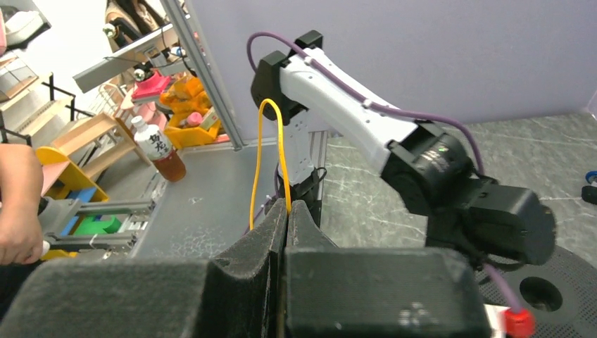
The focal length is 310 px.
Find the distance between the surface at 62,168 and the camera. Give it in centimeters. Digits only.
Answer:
195.9
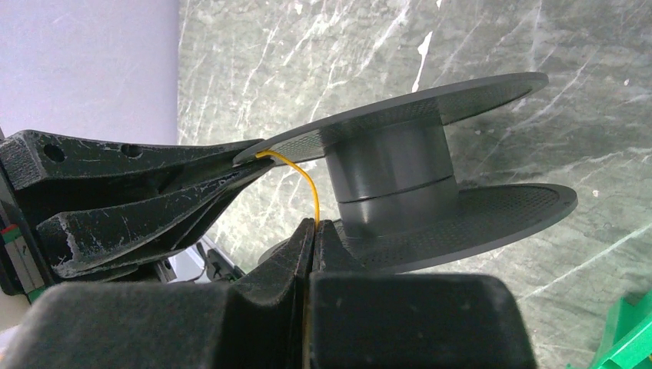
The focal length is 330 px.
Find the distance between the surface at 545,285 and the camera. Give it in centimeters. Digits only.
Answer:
26.6
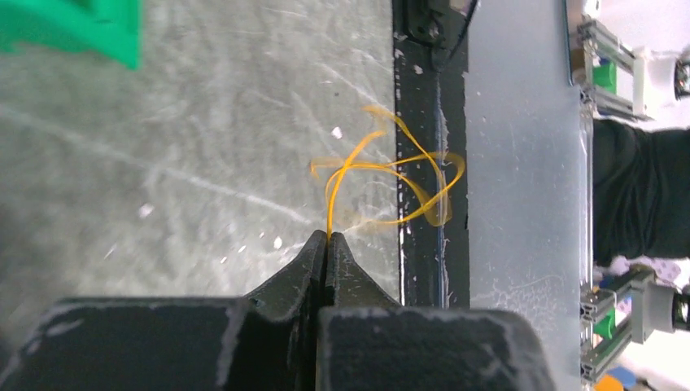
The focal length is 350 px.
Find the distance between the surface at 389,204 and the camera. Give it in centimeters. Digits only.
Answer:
34.8
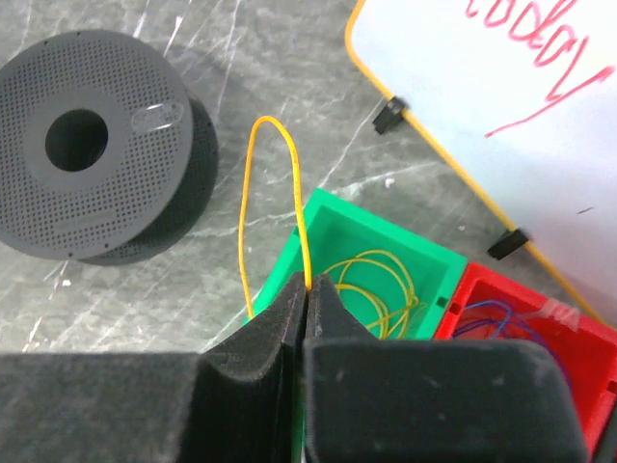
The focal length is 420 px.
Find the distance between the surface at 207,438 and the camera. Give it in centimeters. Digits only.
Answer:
3.7
